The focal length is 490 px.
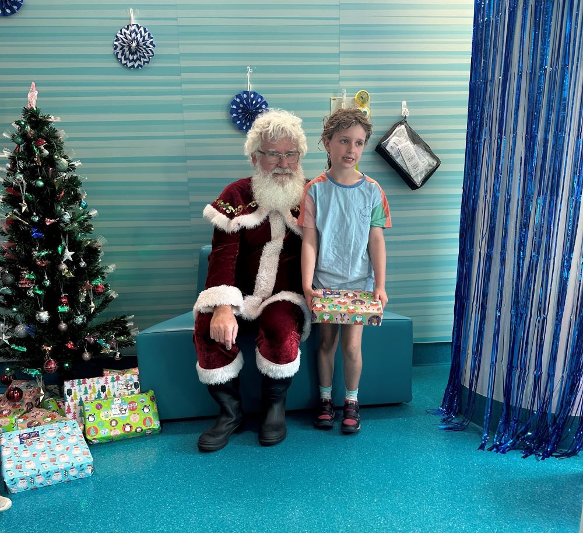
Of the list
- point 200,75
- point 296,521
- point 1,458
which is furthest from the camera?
point 200,75

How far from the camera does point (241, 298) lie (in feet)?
7.44

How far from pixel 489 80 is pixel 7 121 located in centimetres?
257

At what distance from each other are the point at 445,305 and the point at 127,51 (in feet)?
8.09

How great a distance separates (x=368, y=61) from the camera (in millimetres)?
2928

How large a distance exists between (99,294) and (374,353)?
58.1 inches

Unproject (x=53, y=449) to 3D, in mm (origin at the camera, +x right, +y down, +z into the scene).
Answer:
(-987, 758, 2043)

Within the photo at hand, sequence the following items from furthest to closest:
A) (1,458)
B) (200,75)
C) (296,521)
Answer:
(200,75) → (1,458) → (296,521)

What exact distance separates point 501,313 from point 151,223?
2.01m

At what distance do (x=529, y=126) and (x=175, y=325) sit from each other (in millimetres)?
1831

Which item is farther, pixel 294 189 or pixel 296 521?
pixel 294 189

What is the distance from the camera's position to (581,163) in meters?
1.89

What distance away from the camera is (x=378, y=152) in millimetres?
2982

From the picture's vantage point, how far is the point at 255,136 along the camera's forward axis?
231cm

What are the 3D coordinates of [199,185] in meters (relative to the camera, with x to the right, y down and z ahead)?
(-0.56, -0.49, 2.97)

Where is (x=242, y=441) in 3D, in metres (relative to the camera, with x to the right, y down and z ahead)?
(-0.22, 0.79, 2.23)

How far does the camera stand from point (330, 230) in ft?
7.34

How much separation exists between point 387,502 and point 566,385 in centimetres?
90

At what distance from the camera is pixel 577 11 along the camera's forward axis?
185 cm

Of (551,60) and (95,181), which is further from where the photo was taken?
(95,181)

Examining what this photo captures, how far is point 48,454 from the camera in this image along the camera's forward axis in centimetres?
201

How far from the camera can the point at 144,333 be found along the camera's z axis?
2361 mm

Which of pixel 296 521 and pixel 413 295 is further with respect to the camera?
pixel 413 295
